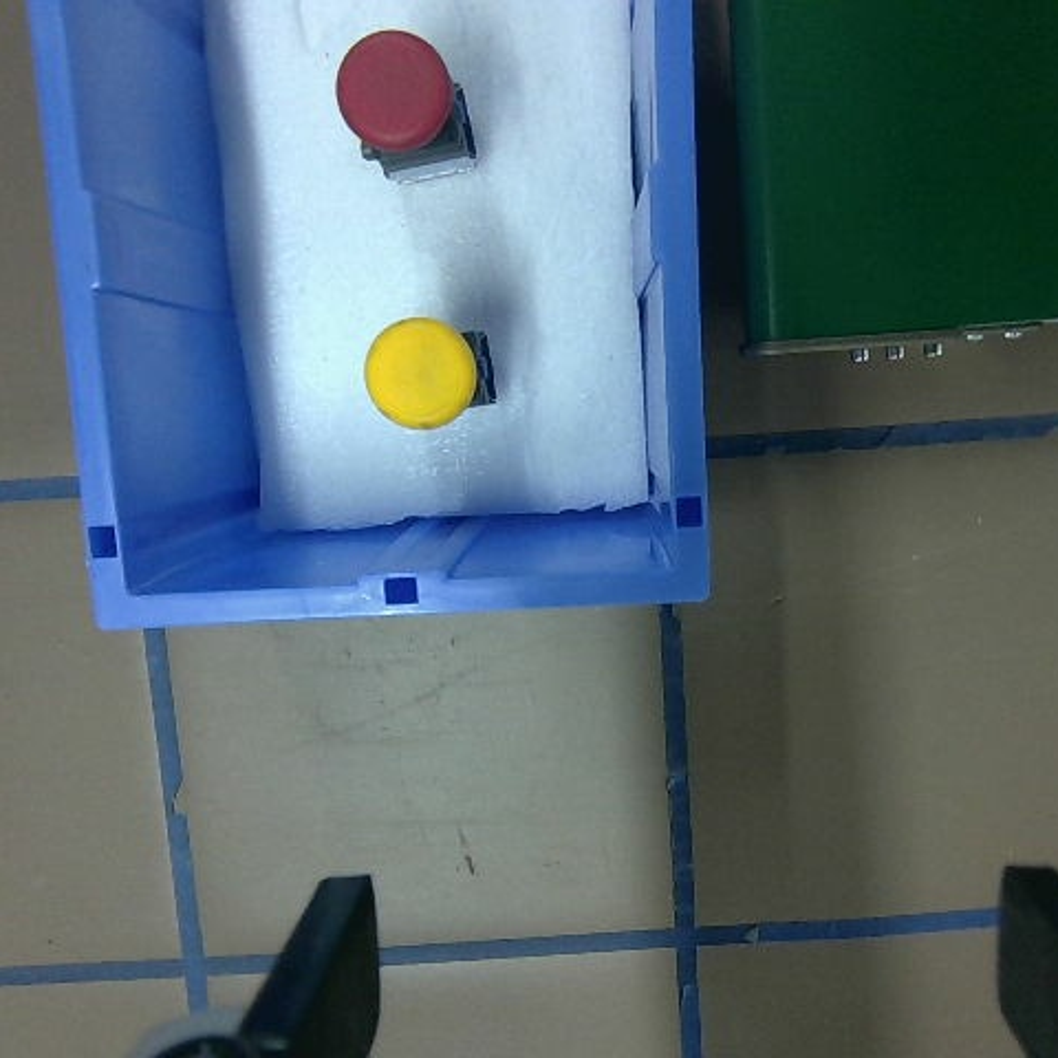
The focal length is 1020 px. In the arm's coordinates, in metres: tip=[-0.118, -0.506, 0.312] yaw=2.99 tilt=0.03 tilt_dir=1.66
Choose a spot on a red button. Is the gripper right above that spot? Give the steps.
Red button: at (391, 82)
Going straight down, the gripper lands at: (624, 568)
Error right in the picture ≈ -0.082 m
Error up in the picture ≈ 0.186 m
Picture right, in the arm's axes = (cos(yaw), sin(yaw)) = (cos(2.99), sin(2.99)) = (-0.989, 0.151)
Picture up, in the arm's axes = (-sin(yaw), cos(yaw)) = (-0.151, -0.989)
Move = error right × picture right + error up × picture up = -0.082 × (-0.989, 0.151) + 0.186 × (-0.151, -0.989) = (0.053, -0.196) m
New position = tip + move = (-0.118, -0.506) + (0.053, -0.196) = (-0.065, -0.702) m
Length of the move = √(0.053² + (-0.196)²) = 0.203 m
Lined up (within 0.02 m)? 0.203 ≥ 0.02, so no
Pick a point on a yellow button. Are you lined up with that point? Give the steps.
Yellow button: at (422, 364)
Going straight down, the gripper lands at: (624, 568)
Error right in the picture ≈ -0.073 m
Error up in the picture ≈ 0.090 m
Picture right, in the arm's axes = (cos(yaw), sin(yaw)) = (cos(2.99), sin(2.99)) = (-0.989, 0.151)
Picture up, in the arm's axes = (-sin(yaw), cos(yaw)) = (-0.151, -0.989)
Move = error right × picture right + error up × picture up = -0.073 × (-0.989, 0.151) + 0.090 × (-0.151, -0.989) = (0.059, -0.100) m
New position = tip + move = (-0.118, -0.506) + (0.059, -0.100) = (-0.059, -0.606) m
Length of the move = √(0.059² + (-0.100)²) = 0.116 m
Lined up (within 0.02 m)? 0.116 ≥ 0.02, so no
